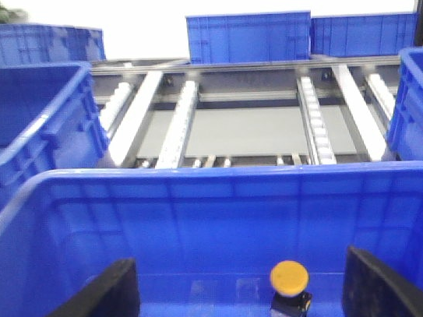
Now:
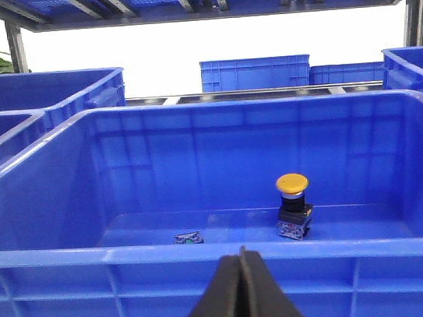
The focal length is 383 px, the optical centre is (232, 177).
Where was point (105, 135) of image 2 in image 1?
[64, 202]
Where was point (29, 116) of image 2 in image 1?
out of view
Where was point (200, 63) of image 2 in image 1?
[186, 18]
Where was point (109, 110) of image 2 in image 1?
[67, 177]
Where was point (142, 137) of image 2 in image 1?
[109, 204]
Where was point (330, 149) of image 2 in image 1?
[335, 221]
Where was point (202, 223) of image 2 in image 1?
[184, 295]
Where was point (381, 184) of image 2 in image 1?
[390, 256]
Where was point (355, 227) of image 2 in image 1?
hidden
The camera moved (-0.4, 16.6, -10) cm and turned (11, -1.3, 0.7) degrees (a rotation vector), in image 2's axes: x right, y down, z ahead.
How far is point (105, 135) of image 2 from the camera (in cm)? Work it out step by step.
Match in image 1: (64, 202)
Lens distortion: small
Corrected for the turn = (64, 202) rotated by (-11, 1.3, -0.7) degrees = (70, 279)
Disparity in y = 279 - 135 = 144 px
Pixels from centre = 279 - 177 = 102 px
Depth = (focal length * move down - pixels from centre * move ahead) / disparity = (383 * 16.6 - 102 * (-10)) / 144 = (6357.8 - (-1020)) / 144 = 7377.8 / 144 = 51.2 cm
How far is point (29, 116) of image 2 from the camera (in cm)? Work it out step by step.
Match in image 1: out of view, so can't triangulate
Depth ≈ 51.1 cm
